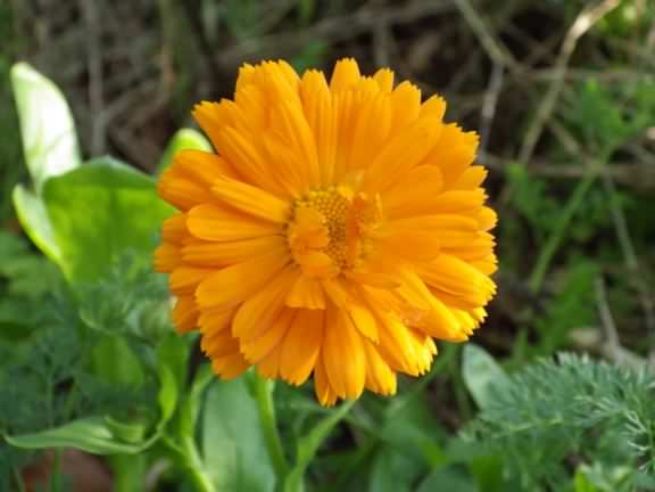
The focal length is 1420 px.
<question>Distance of the green stem at <560, 231> from the lens? Roughly is fine.</question>
<answer>34 cm.</answer>
<question>From the camera's point of view, is the pale green leaf at <102, 215> or the yellow disc floret farther away?</question>
<answer>The pale green leaf.</answer>
<question>In the real world, how wide is the marigold flower at <326, 230>? Roughly is fine.</question>
<answer>6 cm.</answer>
<question>Wider than 6 cm? I mean the pale green leaf at <102, 215>. (Y/N)</question>
<answer>N.</answer>
<question>Not the pixel distance, the real one: how far is the pale green leaf at <102, 215> from the yellow disc floret at <329, 230>? Roughly is fine.</question>
<answer>8 cm.</answer>
